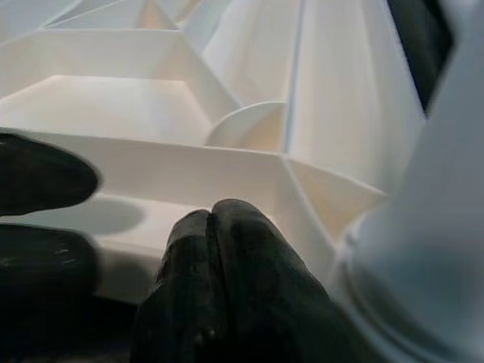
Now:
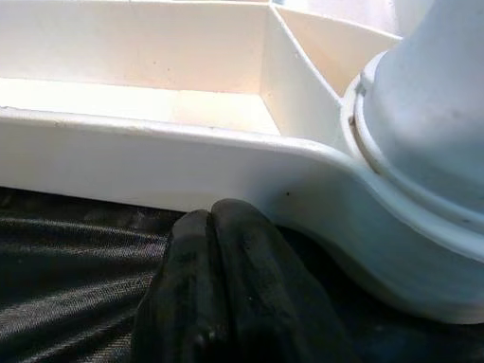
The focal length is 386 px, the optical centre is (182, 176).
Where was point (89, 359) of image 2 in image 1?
out of view
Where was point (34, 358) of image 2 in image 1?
out of view
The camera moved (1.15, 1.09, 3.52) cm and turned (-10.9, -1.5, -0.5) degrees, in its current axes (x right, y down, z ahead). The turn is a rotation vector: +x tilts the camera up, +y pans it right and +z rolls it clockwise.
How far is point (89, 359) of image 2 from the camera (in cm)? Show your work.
Same point in image 1: out of view, so can't triangulate
Estimated depth ≈ 9.7 cm
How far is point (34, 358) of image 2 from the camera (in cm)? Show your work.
Same point in image 1: out of view, so can't triangulate
Estimated depth ≈ 9.8 cm
